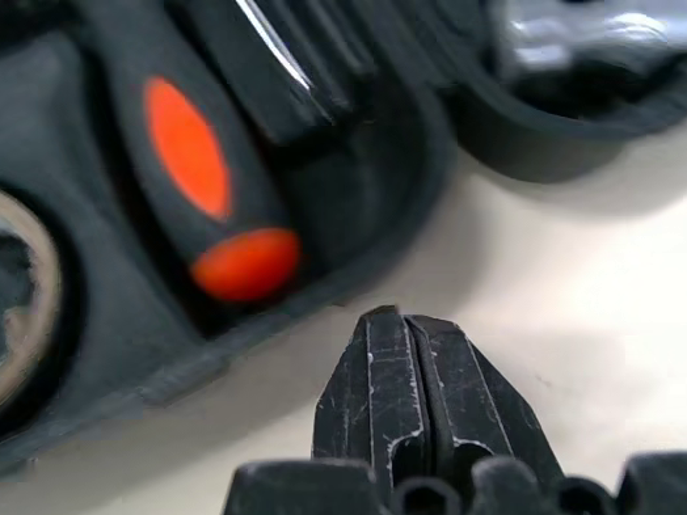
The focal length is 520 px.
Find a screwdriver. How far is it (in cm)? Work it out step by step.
Position in the image: (203, 177)
Opposite edges: (133, 167), (237, 116)
Apparent span = √((237 - 133)² + (167 - 116)²) = 116 px
Physical span ≈ 2.5 cm
Distance = focal length · physical span / apparent span = 520 · 2.5 / 116 = 11.2 cm
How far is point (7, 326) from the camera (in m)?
0.11
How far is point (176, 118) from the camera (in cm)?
11.0
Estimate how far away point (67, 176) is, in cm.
11.1
